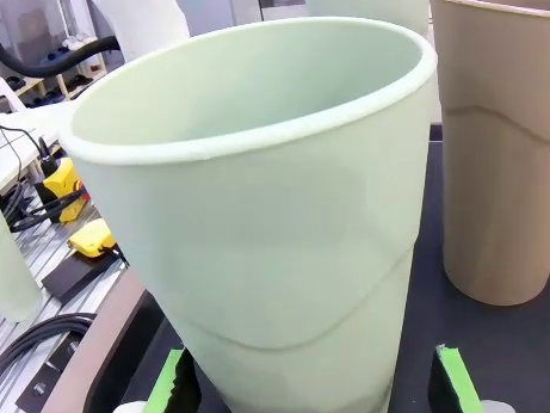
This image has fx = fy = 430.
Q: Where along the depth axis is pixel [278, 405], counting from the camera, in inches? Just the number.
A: 4.5
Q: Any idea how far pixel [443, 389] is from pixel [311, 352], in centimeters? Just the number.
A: 4.9
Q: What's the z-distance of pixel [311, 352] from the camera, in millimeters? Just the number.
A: 96
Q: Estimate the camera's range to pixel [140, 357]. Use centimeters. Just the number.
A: 22.7
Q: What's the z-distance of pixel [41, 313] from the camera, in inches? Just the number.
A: 19.4
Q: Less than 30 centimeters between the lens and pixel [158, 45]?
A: no
